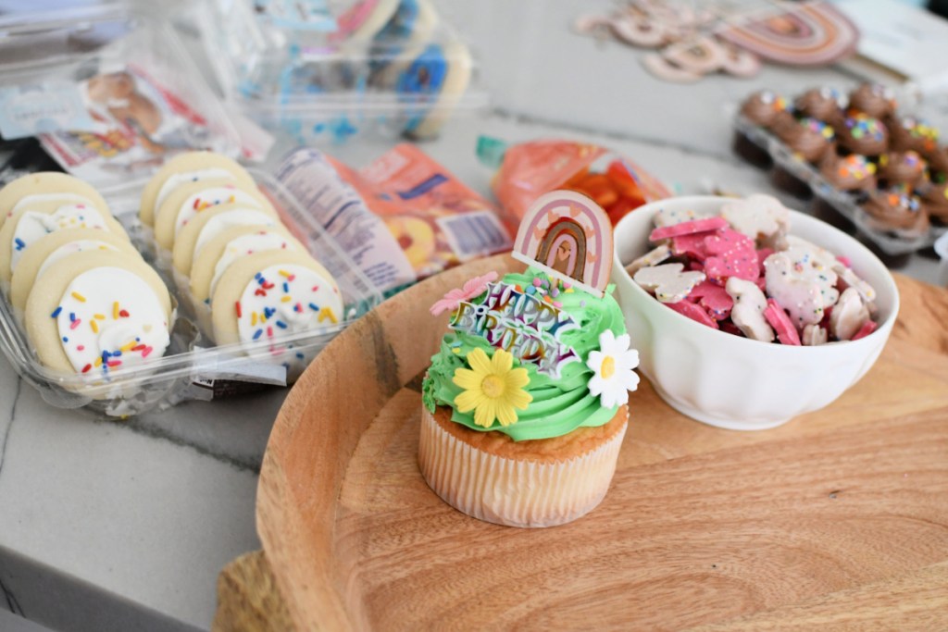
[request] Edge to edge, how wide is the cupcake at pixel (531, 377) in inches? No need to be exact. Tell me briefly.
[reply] I'd estimate 3 in.
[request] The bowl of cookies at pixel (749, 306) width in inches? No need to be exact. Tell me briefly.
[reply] About 4 in, judging by the image.
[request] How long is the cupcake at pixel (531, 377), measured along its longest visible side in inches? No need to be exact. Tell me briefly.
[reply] Probably 5 in.
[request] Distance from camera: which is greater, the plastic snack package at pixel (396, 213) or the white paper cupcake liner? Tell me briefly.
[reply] The plastic snack package is further.
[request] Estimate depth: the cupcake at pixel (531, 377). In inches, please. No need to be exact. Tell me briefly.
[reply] 20 in from the camera.
